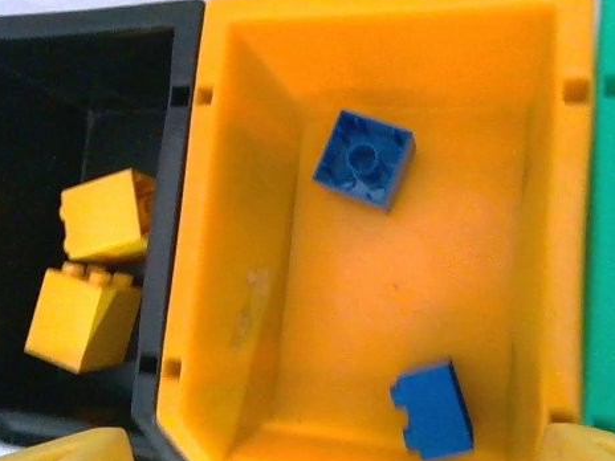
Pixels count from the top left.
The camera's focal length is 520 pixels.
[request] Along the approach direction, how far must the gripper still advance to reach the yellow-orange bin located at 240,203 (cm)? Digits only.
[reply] 10.8
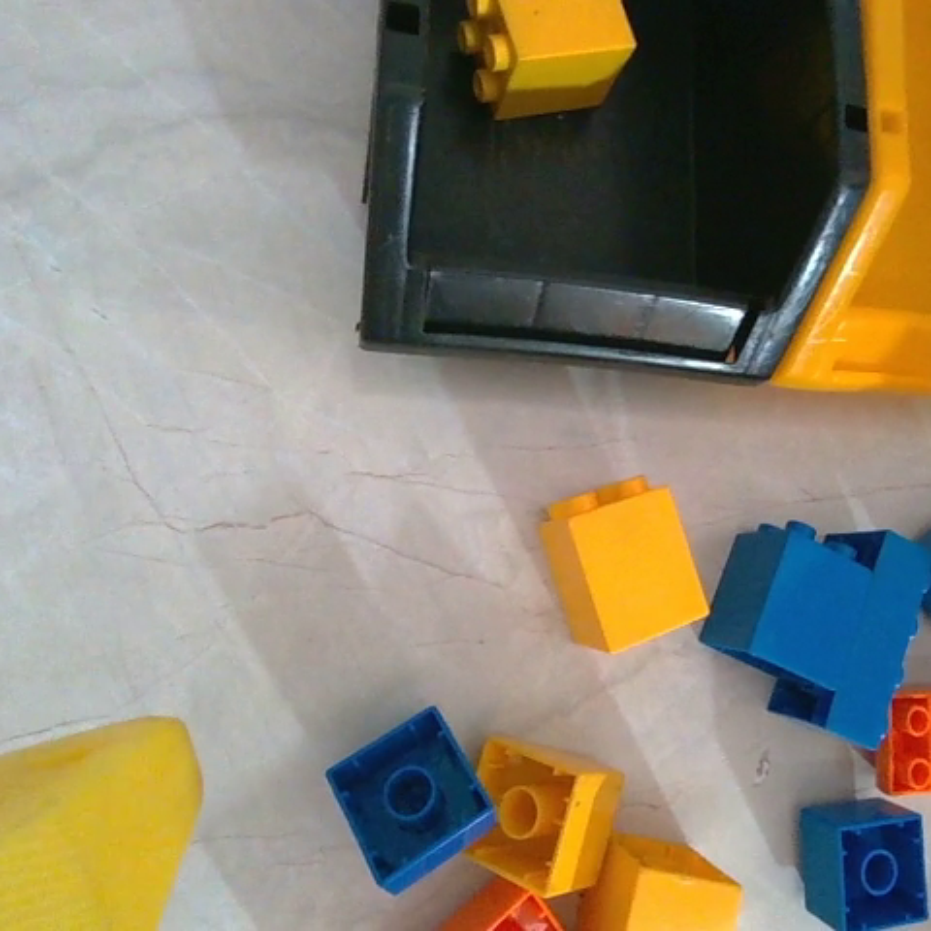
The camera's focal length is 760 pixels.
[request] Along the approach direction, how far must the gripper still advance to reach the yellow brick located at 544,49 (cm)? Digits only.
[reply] 17.8
